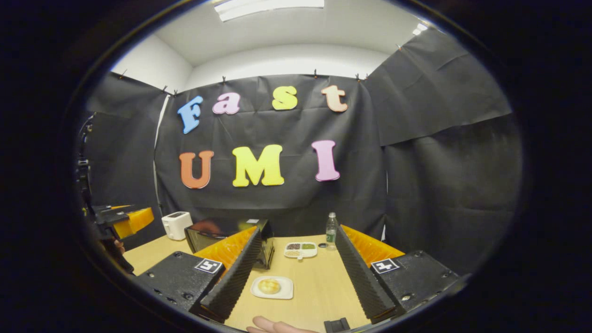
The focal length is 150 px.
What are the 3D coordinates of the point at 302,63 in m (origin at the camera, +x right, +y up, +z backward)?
(0.063, 1.174, -1.161)

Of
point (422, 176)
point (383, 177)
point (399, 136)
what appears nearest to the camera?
point (422, 176)

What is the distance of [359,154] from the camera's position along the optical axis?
1005mm

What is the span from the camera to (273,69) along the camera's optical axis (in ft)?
3.68

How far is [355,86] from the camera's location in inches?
42.11

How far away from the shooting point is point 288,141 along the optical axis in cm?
102.4

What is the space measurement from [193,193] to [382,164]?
142.4 cm

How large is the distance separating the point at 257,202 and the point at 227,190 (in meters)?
0.23

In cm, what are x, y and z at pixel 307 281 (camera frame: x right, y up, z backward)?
(4.0, -47.0, -38.7)

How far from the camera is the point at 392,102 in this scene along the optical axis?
78.7 centimetres

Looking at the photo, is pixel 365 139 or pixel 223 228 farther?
pixel 365 139

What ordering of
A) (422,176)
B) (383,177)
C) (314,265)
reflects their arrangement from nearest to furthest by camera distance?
(314,265)
(422,176)
(383,177)

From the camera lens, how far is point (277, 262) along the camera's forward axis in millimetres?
532

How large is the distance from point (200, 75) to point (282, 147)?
1.32m

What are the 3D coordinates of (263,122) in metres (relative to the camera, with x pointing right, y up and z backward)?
(-0.236, 0.365, -1.027)

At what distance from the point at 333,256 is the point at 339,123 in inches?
38.04

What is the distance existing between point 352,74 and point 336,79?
24.5cm

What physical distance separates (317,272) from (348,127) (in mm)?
1017

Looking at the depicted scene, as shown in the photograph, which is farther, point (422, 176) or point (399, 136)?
point (399, 136)

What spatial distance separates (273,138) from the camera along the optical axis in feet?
3.36

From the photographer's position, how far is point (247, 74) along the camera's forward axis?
42.67 inches

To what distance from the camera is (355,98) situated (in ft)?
3.40

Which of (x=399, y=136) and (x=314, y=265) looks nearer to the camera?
(x=314, y=265)
